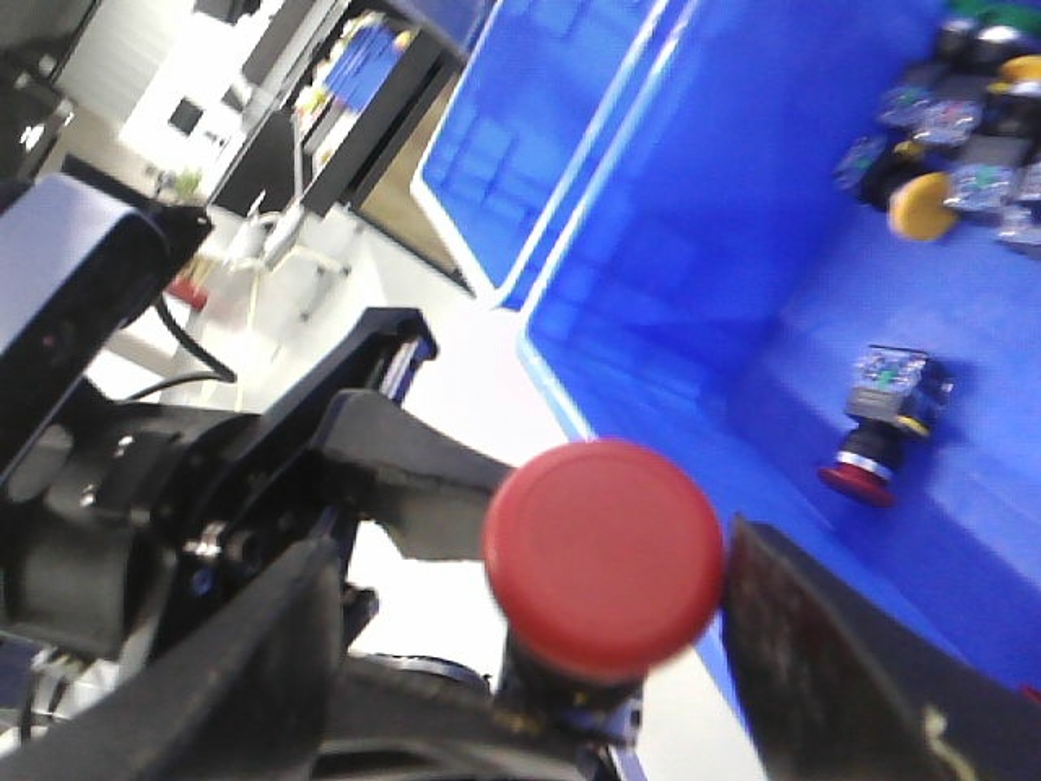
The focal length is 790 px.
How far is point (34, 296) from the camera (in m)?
0.151
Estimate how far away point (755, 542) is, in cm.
10.6
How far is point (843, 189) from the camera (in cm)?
49.9
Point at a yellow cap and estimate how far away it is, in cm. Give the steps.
Pixel: (919, 218)
Opposite edges: (913, 179), (928, 239)
Apparent size = √((928 − 913)² + (239 − 179)²) = 62 px
Real size ≈ 3.5 cm
Depth = focal length × real size ÷ apparent size = 790 × 3.5 ÷ 62 = 44.6 cm
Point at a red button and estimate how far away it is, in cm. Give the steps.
Pixel: (602, 537)
Opposite edges: (539, 456), (667, 656)
Apparent size = √((667 − 539)² + (656 − 456)²) = 237 px
Real size ≈ 3.4 cm
Depth = focal length × real size ÷ apparent size = 790 × 3.4 ÷ 237 = 11.3 cm
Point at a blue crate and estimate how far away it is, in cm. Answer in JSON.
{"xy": [713, 288], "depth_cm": 51.3}
